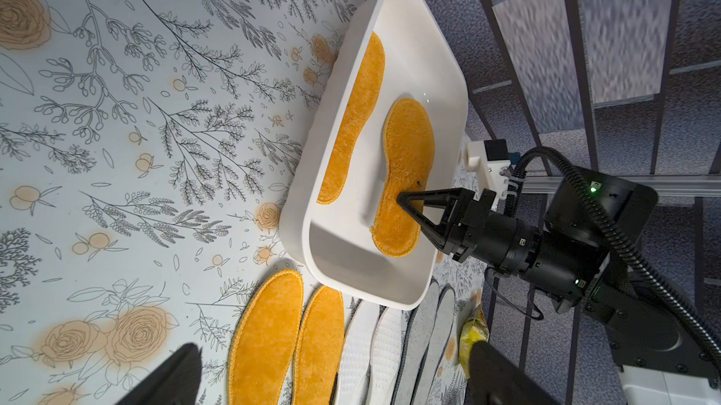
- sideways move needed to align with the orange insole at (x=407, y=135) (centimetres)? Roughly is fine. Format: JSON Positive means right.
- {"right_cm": 12}
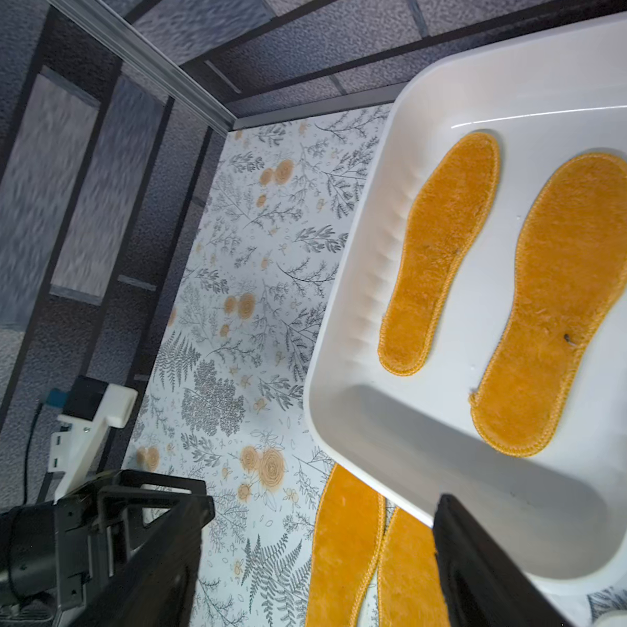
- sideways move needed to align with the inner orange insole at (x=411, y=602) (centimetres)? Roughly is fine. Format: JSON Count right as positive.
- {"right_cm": 8}
